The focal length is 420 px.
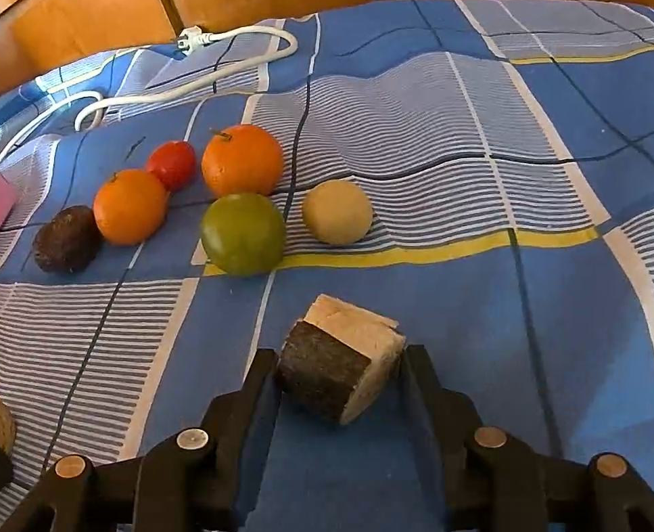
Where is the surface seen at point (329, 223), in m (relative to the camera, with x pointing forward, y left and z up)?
(0.152, -0.001, 0.015)

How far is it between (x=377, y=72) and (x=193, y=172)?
13.2 centimetres

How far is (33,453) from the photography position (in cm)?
12.4

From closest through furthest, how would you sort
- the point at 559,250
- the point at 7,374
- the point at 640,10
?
1. the point at 559,250
2. the point at 7,374
3. the point at 640,10

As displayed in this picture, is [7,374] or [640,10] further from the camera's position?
[640,10]

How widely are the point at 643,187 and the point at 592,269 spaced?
55 mm

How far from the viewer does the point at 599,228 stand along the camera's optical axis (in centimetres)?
13.1

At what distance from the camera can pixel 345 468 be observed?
10.5cm

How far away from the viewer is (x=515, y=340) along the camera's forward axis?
0.382ft

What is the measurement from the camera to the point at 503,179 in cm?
16.3

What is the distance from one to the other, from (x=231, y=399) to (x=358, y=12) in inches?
13.98

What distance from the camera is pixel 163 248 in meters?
0.189

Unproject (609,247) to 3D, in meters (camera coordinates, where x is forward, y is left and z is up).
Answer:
(0.124, -0.101, 0.006)

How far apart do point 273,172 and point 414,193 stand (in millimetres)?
63

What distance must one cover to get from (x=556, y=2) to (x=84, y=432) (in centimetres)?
47.0

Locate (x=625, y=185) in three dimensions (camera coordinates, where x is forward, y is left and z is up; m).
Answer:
(0.139, -0.125, 0.032)

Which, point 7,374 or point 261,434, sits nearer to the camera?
point 261,434

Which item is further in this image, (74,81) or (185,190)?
(74,81)

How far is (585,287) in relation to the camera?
11.8cm

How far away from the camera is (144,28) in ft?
1.259

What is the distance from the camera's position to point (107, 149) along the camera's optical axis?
25.6 centimetres

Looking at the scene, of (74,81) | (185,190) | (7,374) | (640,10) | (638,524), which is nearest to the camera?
(638,524)

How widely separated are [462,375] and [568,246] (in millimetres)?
63
